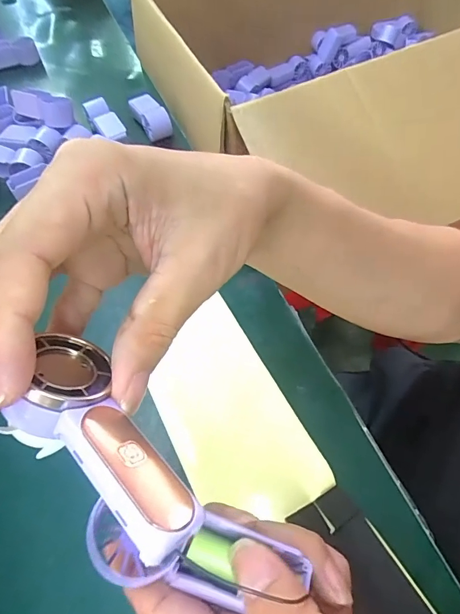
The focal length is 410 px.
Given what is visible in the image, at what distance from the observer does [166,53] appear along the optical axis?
581mm

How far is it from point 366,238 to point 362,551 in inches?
8.98

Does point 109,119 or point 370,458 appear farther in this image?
point 109,119

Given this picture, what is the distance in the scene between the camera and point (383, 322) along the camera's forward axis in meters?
0.315

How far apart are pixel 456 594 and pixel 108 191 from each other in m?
0.353

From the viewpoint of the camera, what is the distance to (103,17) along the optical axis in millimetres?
936

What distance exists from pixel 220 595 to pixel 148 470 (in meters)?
0.065

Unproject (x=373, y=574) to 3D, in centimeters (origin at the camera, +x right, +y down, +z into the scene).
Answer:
(10.4, 19.4, 30.0)

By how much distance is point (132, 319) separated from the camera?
156mm

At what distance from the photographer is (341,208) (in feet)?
0.821

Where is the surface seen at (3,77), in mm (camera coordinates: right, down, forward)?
(-429, -433, 783)

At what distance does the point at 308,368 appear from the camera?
1.312 feet

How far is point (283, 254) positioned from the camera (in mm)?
239

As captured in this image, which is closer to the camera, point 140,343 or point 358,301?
point 140,343

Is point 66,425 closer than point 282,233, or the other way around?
point 66,425

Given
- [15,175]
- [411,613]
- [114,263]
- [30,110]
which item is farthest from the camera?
[30,110]

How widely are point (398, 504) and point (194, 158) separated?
306 mm

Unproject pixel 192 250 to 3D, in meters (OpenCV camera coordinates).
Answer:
(-0.014, -0.022, 0.160)

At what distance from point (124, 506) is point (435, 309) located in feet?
0.891

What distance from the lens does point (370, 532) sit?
312 millimetres

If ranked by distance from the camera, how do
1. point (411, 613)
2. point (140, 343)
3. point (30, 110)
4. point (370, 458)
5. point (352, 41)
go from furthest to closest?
point (352, 41) > point (30, 110) > point (370, 458) > point (411, 613) > point (140, 343)

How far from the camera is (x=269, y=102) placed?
0.445 meters

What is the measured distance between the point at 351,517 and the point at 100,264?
0.888 ft
